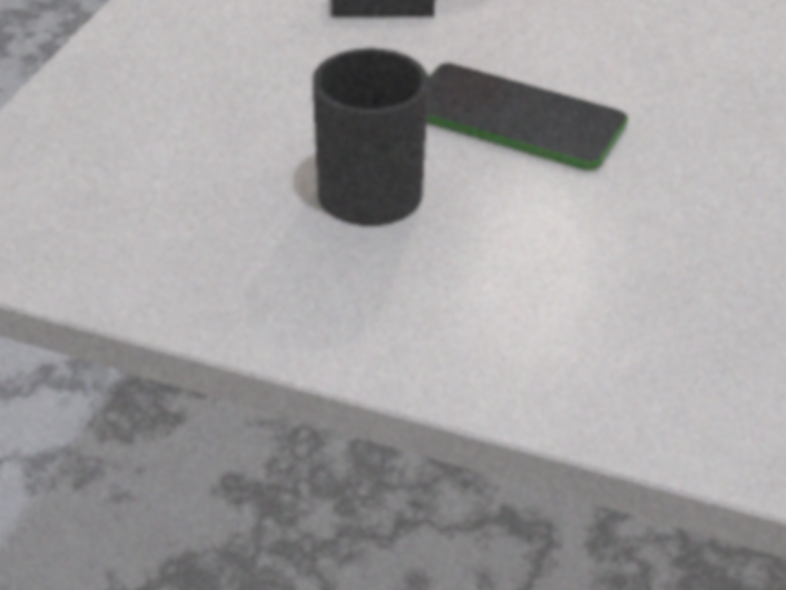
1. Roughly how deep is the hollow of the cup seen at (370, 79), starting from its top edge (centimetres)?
8
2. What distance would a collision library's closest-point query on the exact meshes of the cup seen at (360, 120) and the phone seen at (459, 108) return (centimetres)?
5
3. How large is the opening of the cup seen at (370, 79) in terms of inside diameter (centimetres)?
6
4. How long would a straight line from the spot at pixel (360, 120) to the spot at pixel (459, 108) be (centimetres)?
16
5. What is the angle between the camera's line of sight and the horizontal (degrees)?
42
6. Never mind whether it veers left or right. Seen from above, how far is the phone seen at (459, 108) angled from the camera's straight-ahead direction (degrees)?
64
